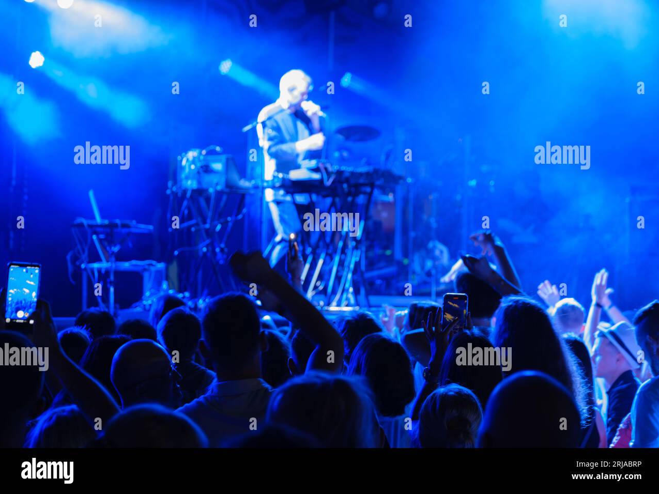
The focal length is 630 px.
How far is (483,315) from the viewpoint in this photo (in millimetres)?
3017

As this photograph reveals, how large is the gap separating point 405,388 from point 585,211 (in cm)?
710

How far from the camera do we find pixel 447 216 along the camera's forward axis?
28.6 feet

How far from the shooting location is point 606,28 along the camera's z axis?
8131mm

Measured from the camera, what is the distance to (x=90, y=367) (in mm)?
2276

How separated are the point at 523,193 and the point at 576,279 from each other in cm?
134

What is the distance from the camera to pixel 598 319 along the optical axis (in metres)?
3.47

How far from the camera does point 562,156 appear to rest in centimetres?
816

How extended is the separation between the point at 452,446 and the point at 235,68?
288 inches

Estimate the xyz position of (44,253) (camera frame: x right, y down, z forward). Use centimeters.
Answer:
(-323, 7, 719)

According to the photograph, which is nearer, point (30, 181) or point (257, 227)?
point (30, 181)

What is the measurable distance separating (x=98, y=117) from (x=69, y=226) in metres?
1.35

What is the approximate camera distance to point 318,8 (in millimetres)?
8399

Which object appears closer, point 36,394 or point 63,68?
point 36,394

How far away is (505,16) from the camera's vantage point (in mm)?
8556

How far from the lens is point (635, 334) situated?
8.20 feet

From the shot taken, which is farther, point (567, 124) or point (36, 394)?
point (567, 124)

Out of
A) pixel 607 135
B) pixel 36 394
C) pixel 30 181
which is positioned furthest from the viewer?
pixel 607 135

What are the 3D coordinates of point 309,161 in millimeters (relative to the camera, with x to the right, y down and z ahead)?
(-191, -830, 6141)

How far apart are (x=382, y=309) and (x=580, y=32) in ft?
15.2

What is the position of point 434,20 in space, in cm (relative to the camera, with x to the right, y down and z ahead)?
(145, -314, 875)

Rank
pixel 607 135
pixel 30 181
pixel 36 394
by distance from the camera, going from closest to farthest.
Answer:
pixel 36 394 → pixel 30 181 → pixel 607 135

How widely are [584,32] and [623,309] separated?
359 centimetres
